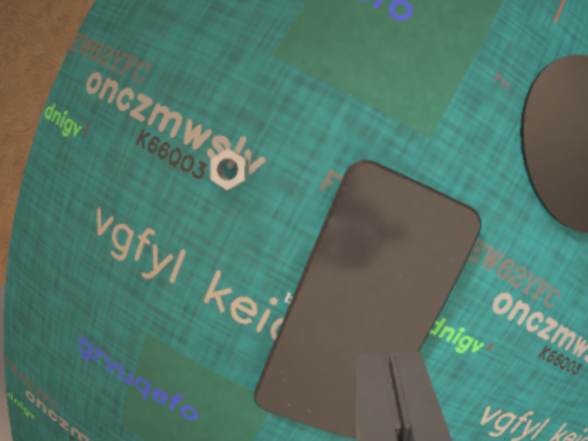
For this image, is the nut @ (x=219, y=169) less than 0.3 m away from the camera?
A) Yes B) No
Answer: A)
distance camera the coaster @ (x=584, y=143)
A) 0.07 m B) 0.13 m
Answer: B)
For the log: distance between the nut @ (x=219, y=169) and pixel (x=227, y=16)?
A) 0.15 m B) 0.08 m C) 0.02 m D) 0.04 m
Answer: B)
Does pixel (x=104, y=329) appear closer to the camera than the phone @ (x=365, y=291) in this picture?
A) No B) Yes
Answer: A)
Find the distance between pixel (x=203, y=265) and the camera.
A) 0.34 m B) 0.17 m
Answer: B)
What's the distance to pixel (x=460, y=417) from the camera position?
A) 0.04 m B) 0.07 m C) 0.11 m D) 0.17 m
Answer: D)
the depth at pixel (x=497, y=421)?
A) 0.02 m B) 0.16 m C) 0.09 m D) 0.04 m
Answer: B)
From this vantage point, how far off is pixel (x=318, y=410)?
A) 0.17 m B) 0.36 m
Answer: A)
